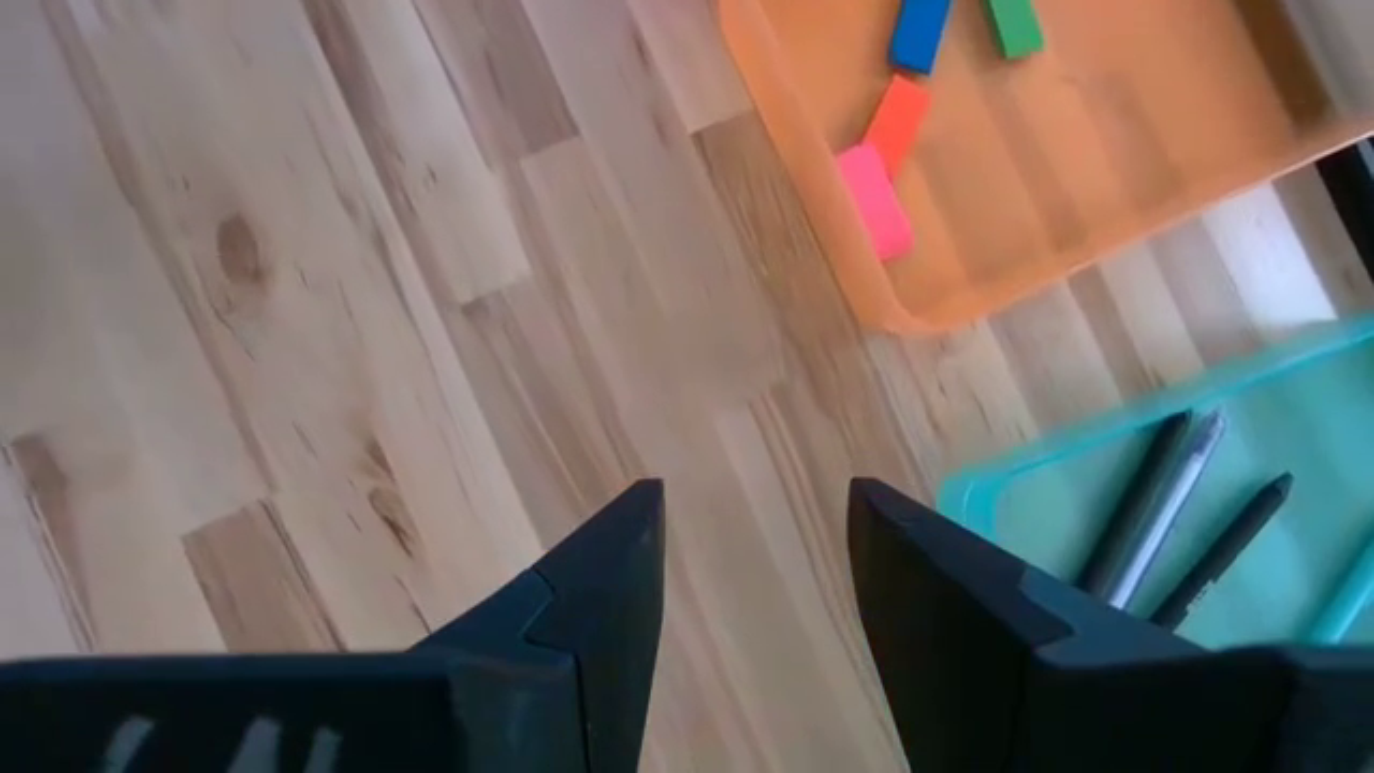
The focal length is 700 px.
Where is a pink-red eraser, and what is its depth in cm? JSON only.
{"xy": [861, 159], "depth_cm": 30.3}
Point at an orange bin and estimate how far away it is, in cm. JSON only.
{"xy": [1089, 138], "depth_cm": 32.8}
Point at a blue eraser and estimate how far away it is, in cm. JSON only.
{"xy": [924, 39], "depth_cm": 31.5}
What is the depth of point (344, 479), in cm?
29.0
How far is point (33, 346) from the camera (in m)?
0.281
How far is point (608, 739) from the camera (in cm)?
6.6
